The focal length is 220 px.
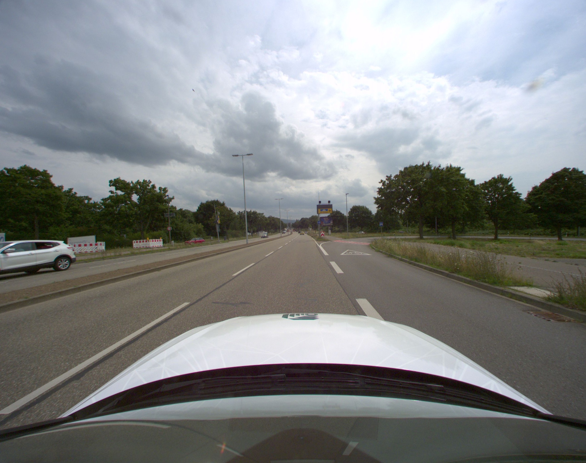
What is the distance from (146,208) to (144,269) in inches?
1339

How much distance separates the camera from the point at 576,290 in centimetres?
382

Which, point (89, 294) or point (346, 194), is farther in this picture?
point (346, 194)

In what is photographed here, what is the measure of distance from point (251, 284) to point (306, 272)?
242cm

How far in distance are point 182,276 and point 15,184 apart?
38.3 meters

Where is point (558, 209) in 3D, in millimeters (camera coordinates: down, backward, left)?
(-4005, -42246, -50285)

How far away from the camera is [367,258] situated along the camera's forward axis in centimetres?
1191

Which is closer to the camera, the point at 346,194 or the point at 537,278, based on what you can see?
the point at 537,278

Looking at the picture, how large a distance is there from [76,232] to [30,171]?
924 cm

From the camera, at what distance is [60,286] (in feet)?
19.1

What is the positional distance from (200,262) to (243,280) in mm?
5380

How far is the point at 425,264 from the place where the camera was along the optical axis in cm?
888

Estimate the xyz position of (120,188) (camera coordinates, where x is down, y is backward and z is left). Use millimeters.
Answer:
(-6640, -35186, 28275)

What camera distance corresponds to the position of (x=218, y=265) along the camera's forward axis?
1022cm

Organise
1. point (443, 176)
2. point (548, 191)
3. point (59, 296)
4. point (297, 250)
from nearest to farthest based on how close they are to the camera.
1. point (59, 296)
2. point (297, 250)
3. point (443, 176)
4. point (548, 191)

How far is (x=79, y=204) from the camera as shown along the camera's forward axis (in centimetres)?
4296

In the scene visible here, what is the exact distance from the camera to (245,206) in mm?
24954

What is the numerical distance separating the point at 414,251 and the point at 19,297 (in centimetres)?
1292

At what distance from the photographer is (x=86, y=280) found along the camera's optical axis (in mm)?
6586

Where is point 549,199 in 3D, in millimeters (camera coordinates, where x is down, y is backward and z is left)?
(-5717, -40956, -47065)

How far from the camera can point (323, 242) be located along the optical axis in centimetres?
2754

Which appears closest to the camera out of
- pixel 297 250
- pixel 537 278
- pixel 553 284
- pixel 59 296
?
pixel 553 284
